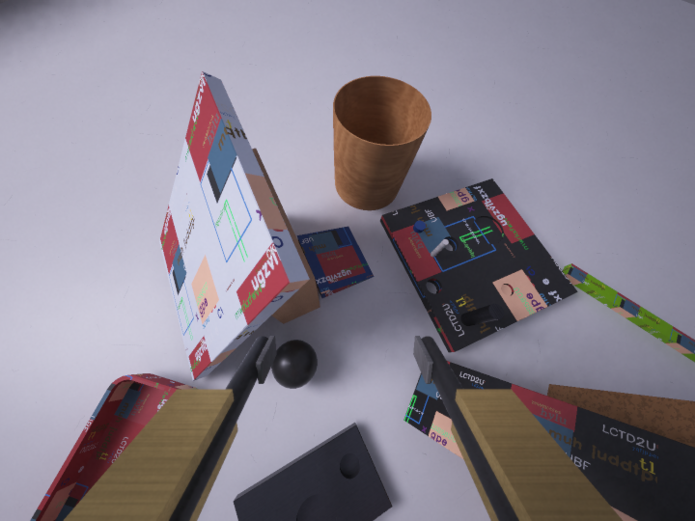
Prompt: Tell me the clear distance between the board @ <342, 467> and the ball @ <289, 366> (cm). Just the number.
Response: 4.9

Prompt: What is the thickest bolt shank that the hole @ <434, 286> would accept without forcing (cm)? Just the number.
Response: 1.7

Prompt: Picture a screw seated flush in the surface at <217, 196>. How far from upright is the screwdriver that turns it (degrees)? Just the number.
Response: 52

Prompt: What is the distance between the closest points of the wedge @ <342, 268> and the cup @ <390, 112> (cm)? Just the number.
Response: 2.7

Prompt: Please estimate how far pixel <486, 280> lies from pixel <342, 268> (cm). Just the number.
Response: 15.7

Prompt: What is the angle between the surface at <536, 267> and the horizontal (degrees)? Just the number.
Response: 0

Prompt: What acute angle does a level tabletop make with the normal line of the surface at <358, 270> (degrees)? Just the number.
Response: 71

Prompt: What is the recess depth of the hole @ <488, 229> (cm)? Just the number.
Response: 0.3

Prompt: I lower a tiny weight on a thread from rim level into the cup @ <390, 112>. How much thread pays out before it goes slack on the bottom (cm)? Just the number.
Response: 9.8

